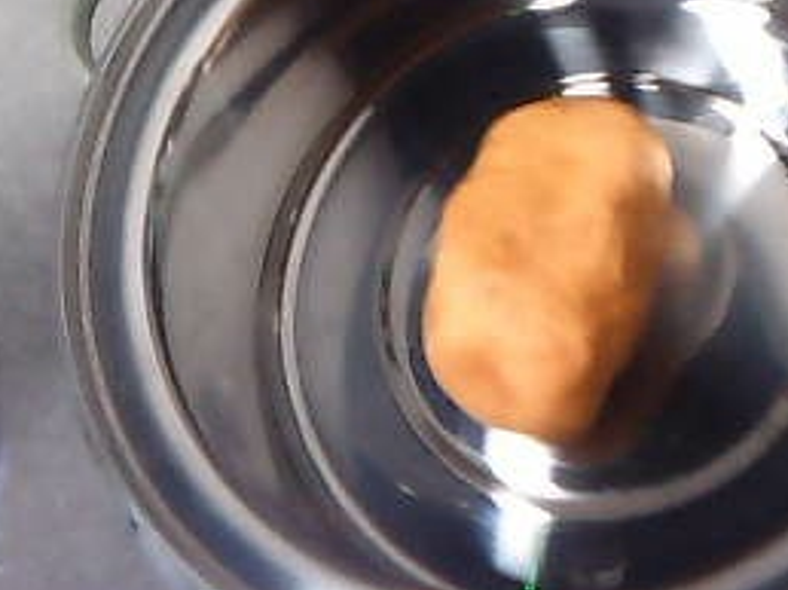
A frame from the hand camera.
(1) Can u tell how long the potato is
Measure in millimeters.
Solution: 89 millimeters.
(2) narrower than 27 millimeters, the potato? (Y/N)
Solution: N.
